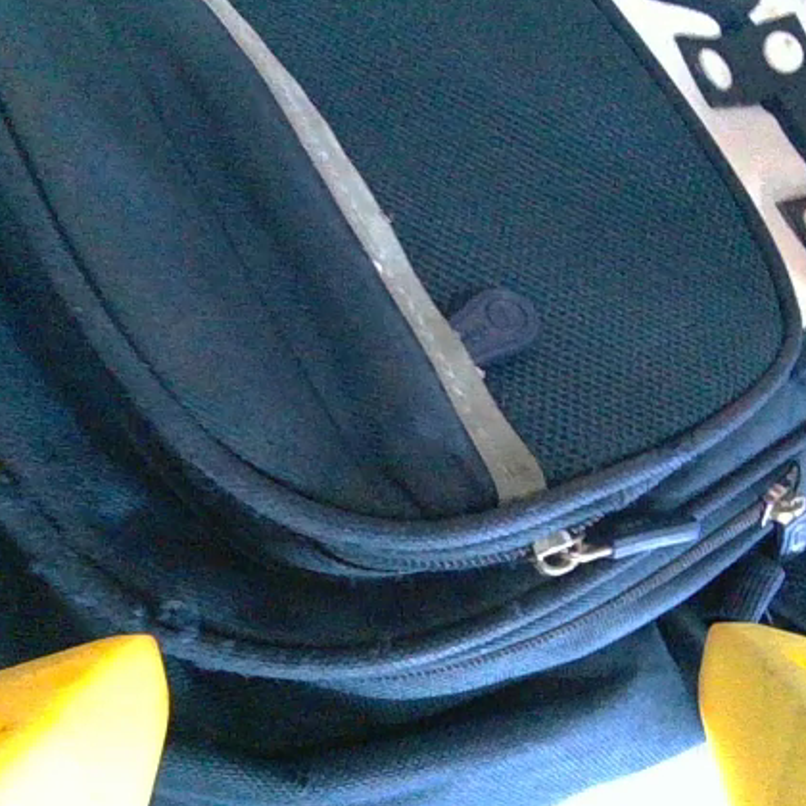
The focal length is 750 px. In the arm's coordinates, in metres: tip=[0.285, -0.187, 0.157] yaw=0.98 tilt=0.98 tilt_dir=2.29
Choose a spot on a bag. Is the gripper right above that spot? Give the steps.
Bag: at (375, 223)
Where the gripper would land: (322, 708)
Error right in the picture ≈ -0.005 m, ignoring height (the point only appears right of the landing spot because of the viewpoint)
Error up in the picture ≈ 0.078 m
Picture right, in the arm's axes = (cos(yaw), sin(yaw)) = (cos(0.98), sin(0.98)) = (0.557, 0.830)
Picture up, in the arm's axes = (-sin(yaw), cos(yaw)) = (-0.830, 0.557)
Move = error right * picture right + error up * picture up = -0.005 * (0.557, 0.830) + 0.078 * (-0.830, 0.557) = (-0.068, 0.039) m
New position = tip + move = (0.285, -0.187) + (-0.068, 0.039) = (0.217, -0.148) m
Length of the move = sqrt((-0.068)^2 + 0.039^2) = 0.078 m
Lined up (within 0.02 m)? 0.078 >= 0.02, so no
